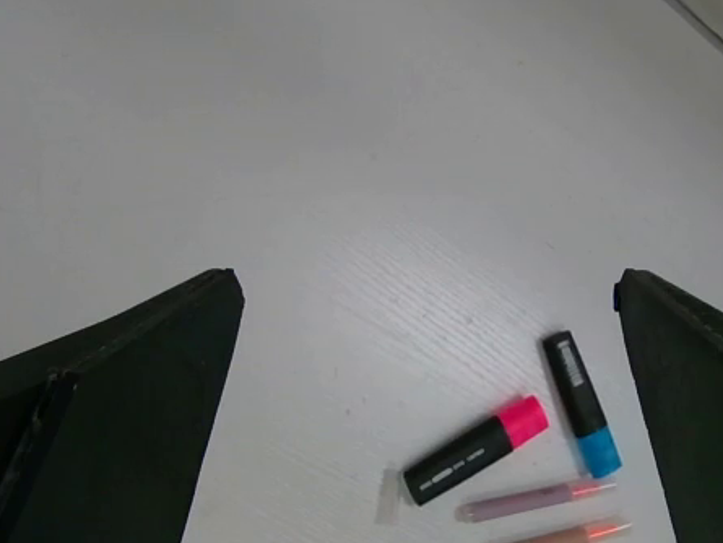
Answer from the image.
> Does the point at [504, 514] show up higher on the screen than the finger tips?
nope
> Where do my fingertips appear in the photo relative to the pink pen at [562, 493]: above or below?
above
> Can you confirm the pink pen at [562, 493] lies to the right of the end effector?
yep
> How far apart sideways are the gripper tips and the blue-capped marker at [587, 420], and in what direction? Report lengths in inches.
4.0 in right
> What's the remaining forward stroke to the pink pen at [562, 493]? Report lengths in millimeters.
46 mm
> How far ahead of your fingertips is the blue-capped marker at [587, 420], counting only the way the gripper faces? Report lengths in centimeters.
8.9 cm
